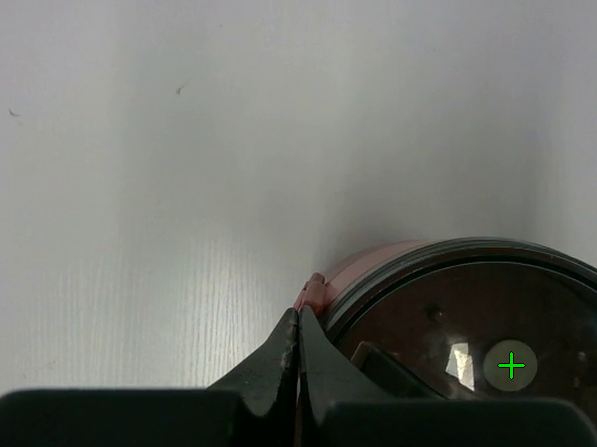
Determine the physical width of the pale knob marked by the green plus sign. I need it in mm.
21 mm
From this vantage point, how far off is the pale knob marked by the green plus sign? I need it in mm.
170 mm
